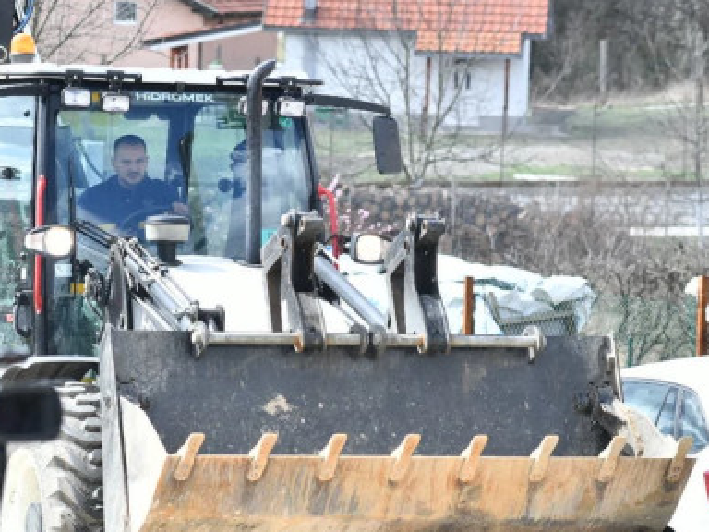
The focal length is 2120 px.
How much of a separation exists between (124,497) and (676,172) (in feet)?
107

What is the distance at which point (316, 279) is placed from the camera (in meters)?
10.2

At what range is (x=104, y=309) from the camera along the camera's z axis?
10.4 metres

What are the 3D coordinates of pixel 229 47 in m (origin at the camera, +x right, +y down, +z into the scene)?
(-3.68, -6.46, 62.69)

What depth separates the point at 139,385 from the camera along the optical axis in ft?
30.7

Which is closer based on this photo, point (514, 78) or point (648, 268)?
point (648, 268)

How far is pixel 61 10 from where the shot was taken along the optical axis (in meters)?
25.6

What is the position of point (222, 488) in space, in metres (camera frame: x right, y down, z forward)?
(-0.55, 0.93, 8.84)

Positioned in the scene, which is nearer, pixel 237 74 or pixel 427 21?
pixel 237 74

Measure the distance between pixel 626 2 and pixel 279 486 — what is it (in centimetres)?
5923

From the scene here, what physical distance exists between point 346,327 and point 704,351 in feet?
23.3

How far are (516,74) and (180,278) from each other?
49.5m

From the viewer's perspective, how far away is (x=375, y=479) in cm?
904

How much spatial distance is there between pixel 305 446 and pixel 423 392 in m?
0.61

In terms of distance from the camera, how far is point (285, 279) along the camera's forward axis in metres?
9.82

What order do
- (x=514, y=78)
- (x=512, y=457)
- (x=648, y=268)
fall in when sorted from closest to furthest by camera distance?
1. (x=512, y=457)
2. (x=648, y=268)
3. (x=514, y=78)

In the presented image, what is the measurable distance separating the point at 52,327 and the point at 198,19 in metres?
42.7

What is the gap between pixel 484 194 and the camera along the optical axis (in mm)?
31549

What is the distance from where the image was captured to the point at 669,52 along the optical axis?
203 ft

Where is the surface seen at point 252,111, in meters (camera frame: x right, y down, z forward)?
(-0.52, -0.79, 10.83)

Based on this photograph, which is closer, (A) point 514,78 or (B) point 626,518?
(B) point 626,518

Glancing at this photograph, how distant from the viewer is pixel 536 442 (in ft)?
32.7

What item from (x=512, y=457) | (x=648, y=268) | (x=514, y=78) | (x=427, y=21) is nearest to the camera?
(x=512, y=457)
